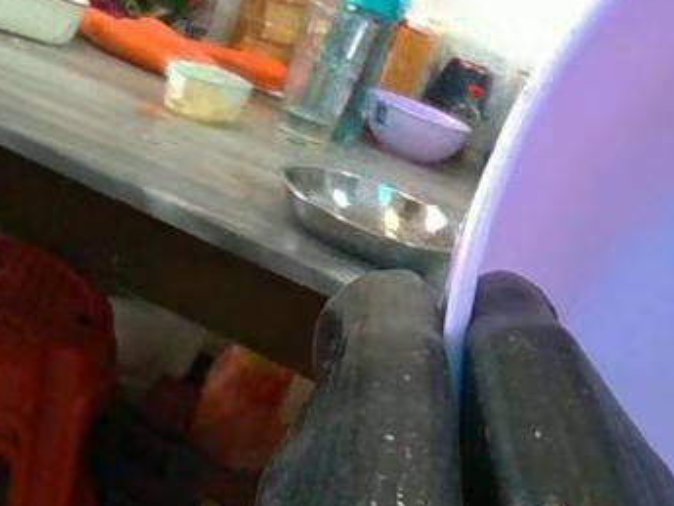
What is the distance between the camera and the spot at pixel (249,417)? 1164mm
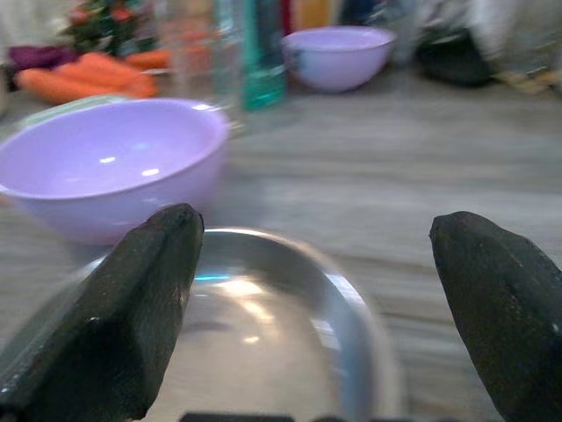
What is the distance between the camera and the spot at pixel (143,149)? 266mm
